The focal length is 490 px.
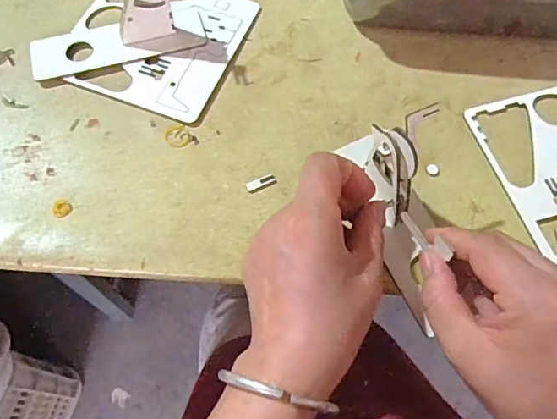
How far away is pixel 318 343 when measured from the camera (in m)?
0.256

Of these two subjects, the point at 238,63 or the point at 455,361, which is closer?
the point at 455,361

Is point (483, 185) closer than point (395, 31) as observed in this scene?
Yes

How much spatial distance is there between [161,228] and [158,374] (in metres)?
0.759

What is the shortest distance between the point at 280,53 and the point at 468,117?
16.6cm

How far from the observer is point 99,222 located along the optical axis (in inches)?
13.97

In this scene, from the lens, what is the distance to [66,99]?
0.403 meters

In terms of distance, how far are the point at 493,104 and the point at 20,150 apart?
38.0 centimetres

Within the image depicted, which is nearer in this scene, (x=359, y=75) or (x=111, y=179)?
(x=111, y=179)

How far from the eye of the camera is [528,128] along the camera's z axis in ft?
1.315

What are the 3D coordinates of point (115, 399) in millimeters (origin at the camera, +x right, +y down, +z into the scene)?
(-334, 389, 996)

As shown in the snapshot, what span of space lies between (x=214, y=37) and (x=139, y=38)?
0.064 m

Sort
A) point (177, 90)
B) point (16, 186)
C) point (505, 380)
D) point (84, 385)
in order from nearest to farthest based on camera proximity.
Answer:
1. point (505, 380)
2. point (16, 186)
3. point (177, 90)
4. point (84, 385)

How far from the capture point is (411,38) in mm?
440

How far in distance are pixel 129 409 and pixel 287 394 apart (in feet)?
2.832

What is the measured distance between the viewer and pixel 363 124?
403 mm

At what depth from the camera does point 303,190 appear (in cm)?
27.5

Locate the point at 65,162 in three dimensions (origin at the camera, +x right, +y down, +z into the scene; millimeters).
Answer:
(-164, -37, 375)

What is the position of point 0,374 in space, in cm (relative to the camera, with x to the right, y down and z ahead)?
(-40.6, 24.0, 70.5)

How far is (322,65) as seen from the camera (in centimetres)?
42.7

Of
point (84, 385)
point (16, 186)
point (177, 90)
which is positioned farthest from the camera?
point (84, 385)

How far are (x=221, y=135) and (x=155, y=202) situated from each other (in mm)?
76

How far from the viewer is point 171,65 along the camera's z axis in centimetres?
41.6
